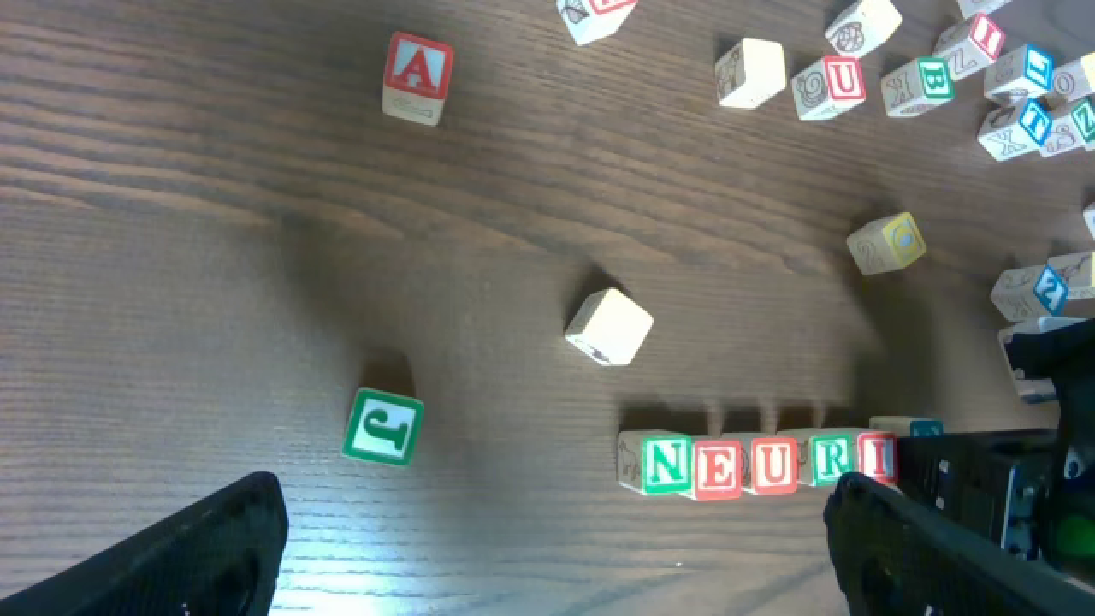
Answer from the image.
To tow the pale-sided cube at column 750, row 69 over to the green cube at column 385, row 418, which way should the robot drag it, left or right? left
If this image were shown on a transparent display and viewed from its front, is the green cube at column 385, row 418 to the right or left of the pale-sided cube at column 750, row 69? left
